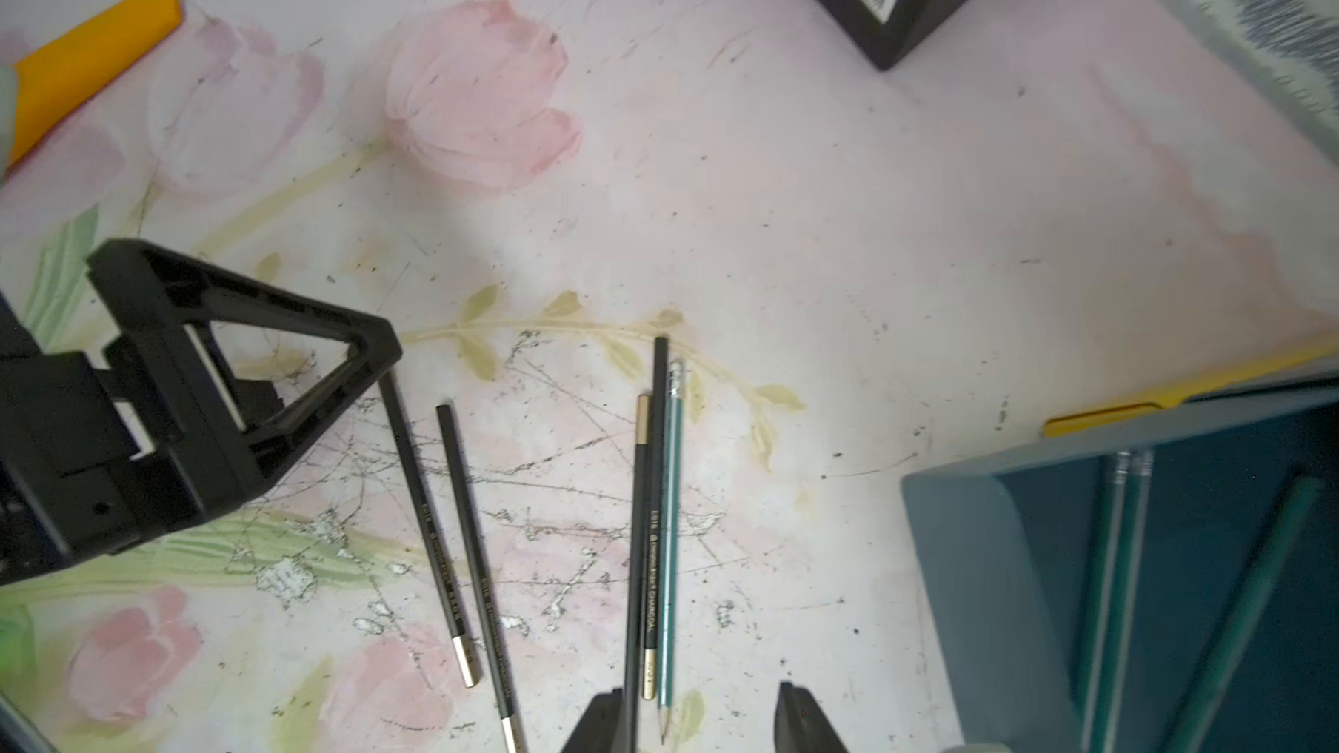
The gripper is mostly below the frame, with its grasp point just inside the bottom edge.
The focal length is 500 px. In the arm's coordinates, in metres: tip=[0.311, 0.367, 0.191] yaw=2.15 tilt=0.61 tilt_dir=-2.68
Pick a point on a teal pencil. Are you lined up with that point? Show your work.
Teal pencil: pixel (675, 368)
Going straight down, the gripper lands at: (671, 588)
Gap right in the picture ≈ 0.000 m
Gap up in the picture ≈ 0.108 m
Picture right, in the arm's axes = (cos(yaw), sin(yaw)) = (cos(2.15), sin(2.15)) = (-0.547, 0.837)
Picture up, in the arm's axes = (-sin(yaw), cos(yaw)) = (-0.837, -0.547)
Move = gap right × picture right + gap up × picture up = 0.000 × (-0.547, 0.837) + 0.108 × (-0.837, -0.547) = (-0.090, -0.059) m
Target = tip + move = (0.311, 0.367) + (-0.090, -0.059) = (0.221, 0.308) m
Distance to move = √((-0.090)² + (-0.059)²) = 0.108 m
Lined up (within 0.02 m)? 0.108 ≥ 0.02, so no
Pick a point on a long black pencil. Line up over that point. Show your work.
Long black pencil: pixel (477, 563)
Going straight down, the gripper lands at: (671, 588)
Gap right in the picture ≈ -0.100 m
Gap up in the picture ≈ 0.012 m
Picture right, in the arm's axes = (cos(yaw), sin(yaw)) = (cos(2.15), sin(2.15)) = (-0.547, 0.837)
Picture up, in the arm's axes = (-sin(yaw), cos(yaw)) = (-0.837, -0.547)
Move = gap right × picture right + gap up × picture up = -0.100 × (-0.547, 0.837) + 0.012 × (-0.837, -0.547) = (0.045, -0.090) m
Target = tip + move = (0.311, 0.367) + (0.045, -0.090) = (0.356, 0.277) m
Distance to move = √(0.045² + (-0.090)²) = 0.101 m
Lined up before moving (within 0.02 m)? 0.101 ≥ 0.02, so no
